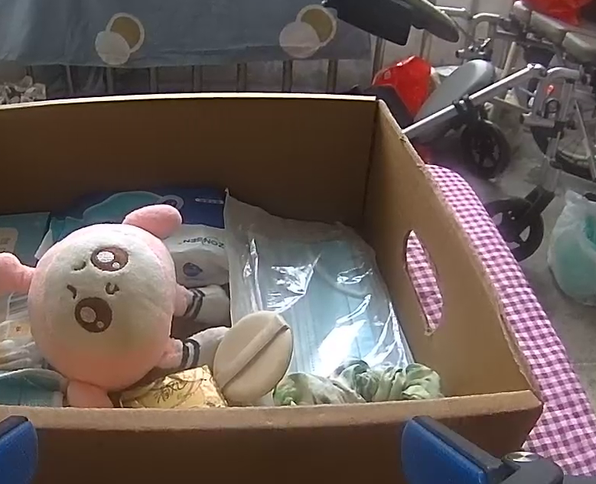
Q: In this photo, does the surface at (589, 219) lie less than 0.6 metres from the point the shot was taken from?
1) Yes 2) No
A: 2) No
Q: What's the distance to the surface at (577, 179) from the camera position?
1) 0.665 metres 2) 1.196 metres 3) 3.874 metres 4) 2.153 metres
A: 2) 1.196 metres
Q: The surface at (582, 20) and the surface at (112, 90): which of them is farther from the lens?
1) the surface at (582, 20) 2) the surface at (112, 90)
A: 2) the surface at (112, 90)
Q: Estimate the camera's range to the surface at (581, 207).
1) 0.621 metres 2) 2.098 metres 3) 3.857 metres 4) 1.142 metres
A: 4) 1.142 metres
Q: More than 0.61 metres between the camera and the surface at (315, 167)?
1) Yes 2) No
A: 2) No
Q: How much distance lies between the surface at (581, 207) and the surface at (589, 219), point to point?
1) 0.015 metres 2) 0.072 metres 3) 0.033 metres 4) 0.158 metres
A: 3) 0.033 metres
